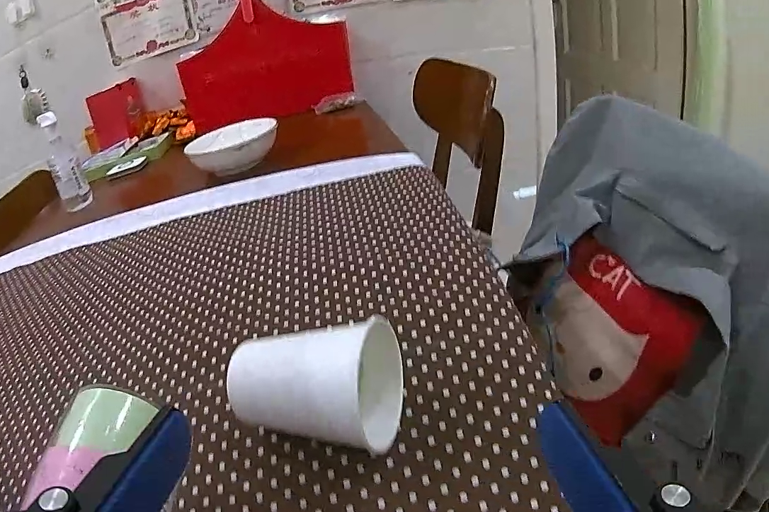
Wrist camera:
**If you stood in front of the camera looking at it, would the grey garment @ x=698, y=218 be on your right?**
No.

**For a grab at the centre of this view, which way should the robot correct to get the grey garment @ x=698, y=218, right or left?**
Right.

